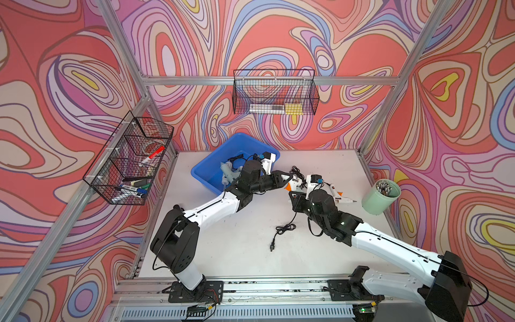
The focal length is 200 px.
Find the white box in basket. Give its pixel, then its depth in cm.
(271, 108), 84.8 cm
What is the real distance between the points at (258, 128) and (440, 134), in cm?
80.2
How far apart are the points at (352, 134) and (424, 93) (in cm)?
42.2
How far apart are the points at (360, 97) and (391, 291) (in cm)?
86.1
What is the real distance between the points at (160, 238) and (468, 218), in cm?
92.2
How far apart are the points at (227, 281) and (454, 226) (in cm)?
84.4
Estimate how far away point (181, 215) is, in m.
0.482
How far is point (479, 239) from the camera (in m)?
0.598
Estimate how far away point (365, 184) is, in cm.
110.1
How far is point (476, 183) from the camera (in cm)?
60.3
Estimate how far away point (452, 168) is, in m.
0.677
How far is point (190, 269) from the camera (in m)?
0.562
